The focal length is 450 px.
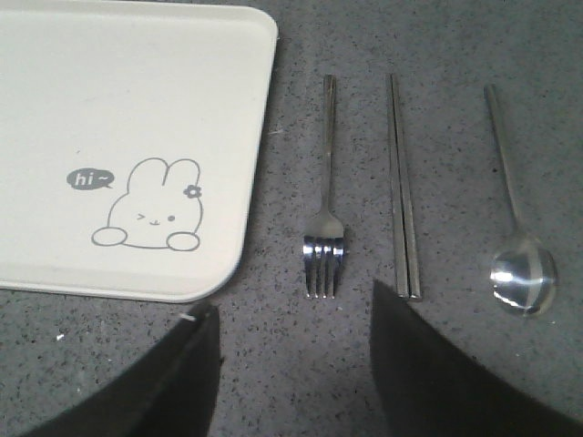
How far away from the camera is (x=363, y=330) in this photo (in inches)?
9.78

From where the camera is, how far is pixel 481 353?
0.240 meters

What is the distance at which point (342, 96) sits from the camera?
0.347 m

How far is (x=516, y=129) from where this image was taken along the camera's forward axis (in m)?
0.324

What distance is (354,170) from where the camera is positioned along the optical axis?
0.308 metres

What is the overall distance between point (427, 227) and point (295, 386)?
126 millimetres

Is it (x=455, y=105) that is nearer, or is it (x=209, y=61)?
(x=455, y=105)

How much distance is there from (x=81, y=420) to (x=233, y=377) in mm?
181

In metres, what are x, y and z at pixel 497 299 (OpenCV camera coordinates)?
(0.119, 0.052, 0.257)

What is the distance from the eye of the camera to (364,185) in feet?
0.988

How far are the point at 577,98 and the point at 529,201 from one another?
4.36 inches

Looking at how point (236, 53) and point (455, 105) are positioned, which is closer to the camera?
point (455, 105)

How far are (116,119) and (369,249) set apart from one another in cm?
20.9

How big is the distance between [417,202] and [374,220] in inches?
1.27

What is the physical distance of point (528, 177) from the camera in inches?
11.87

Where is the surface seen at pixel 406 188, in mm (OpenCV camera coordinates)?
(78, -13, 297)

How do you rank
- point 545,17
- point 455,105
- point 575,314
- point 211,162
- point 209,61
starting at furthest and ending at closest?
point 545,17, point 209,61, point 455,105, point 211,162, point 575,314

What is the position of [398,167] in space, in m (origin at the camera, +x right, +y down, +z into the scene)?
(0.075, -0.027, 0.307)

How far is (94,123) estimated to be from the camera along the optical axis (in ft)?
1.094

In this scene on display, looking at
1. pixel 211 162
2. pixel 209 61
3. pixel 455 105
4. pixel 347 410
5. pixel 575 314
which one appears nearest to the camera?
pixel 347 410

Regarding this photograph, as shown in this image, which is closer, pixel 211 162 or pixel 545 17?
pixel 211 162

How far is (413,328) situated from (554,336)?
0.198 m

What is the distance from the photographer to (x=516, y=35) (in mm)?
380
